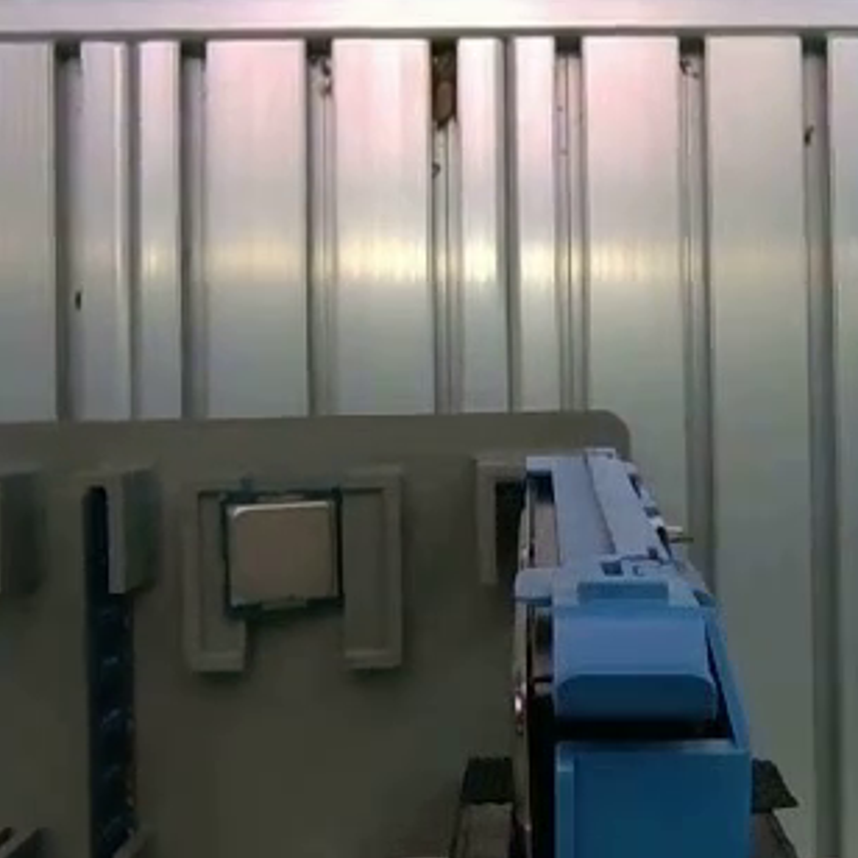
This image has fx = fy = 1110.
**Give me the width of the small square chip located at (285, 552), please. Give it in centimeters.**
Roughly 3.3 centimeters.

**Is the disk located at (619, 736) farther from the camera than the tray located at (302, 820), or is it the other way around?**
Looks like the tray.

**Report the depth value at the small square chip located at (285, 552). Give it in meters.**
That's 0.332 meters.

